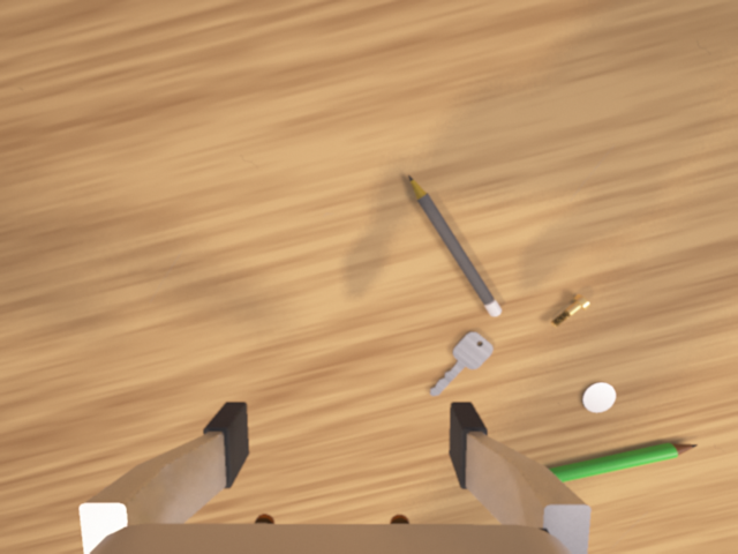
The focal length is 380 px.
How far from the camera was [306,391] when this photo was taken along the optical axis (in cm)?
24.2

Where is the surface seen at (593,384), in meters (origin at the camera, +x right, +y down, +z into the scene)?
(0.146, 0.070, 0.246)

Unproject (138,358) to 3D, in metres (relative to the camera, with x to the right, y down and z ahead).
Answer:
(-0.143, 0.050, 0.234)

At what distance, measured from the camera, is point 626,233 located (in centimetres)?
22.7

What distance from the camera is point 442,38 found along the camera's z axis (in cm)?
20.1

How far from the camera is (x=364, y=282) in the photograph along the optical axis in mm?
228

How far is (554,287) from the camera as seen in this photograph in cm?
23.2

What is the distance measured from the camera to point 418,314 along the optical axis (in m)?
0.233

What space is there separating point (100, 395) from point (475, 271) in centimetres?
24.6

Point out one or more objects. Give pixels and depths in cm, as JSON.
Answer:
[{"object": "coin", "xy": [599, 397], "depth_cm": 24.7}, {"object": "key", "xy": [465, 358], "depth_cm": 23.7}, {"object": "pen", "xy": [456, 248], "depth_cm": 21.8}, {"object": "bolt", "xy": [571, 309], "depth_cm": 22.9}]

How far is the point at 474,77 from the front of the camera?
205mm

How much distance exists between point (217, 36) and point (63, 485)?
0.297 m

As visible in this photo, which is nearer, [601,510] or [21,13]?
[21,13]

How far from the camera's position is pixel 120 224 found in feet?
0.709

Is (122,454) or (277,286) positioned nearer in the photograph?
(277,286)

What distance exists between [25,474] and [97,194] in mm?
195

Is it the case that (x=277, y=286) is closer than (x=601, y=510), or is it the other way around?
(x=277, y=286)

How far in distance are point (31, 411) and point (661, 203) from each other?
1.340 feet
